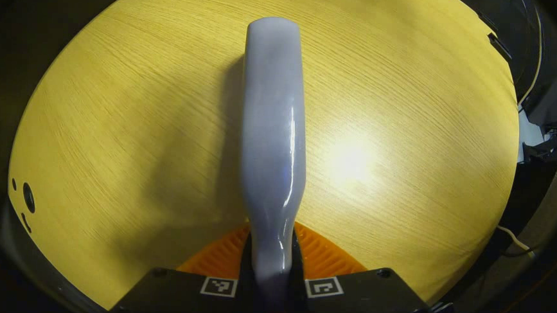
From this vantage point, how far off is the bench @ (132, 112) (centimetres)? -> 13.9 cm
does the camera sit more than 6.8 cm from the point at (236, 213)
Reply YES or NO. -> YES
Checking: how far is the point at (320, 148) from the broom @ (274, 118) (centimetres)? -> 7.0 cm
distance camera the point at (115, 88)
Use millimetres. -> 138 mm
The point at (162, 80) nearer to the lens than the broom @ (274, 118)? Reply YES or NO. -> NO
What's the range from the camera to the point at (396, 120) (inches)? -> 6.3 in
